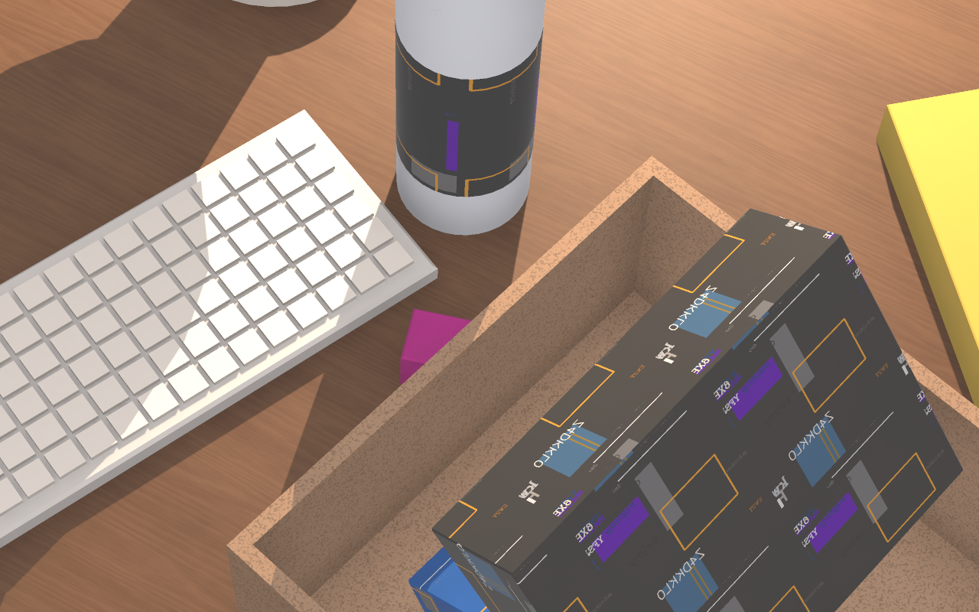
Is the box at (x=717, y=449) nearer to the camera than pixel (x=117, y=239), or the other way round?
[A] pixel (x=117, y=239)
[B] the box at (x=717, y=449)
-> B
Of pixel (x=460, y=378) and pixel (x=736, y=115), which one is farther from the camera?
[A] pixel (x=460, y=378)
[B] pixel (x=736, y=115)
-> B
Estimate how far from the lens pixel (x=230, y=404) is.
[A] 1.23 metres
[B] 2.27 metres
-> A
